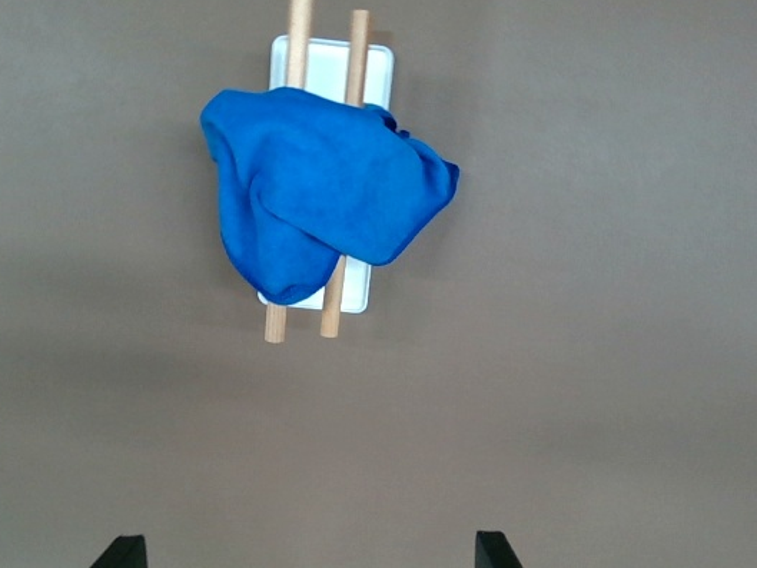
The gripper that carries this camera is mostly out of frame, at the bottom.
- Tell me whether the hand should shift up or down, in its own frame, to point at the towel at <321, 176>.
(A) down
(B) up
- B
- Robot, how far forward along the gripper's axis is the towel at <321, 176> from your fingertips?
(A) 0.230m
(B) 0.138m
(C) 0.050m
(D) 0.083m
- A
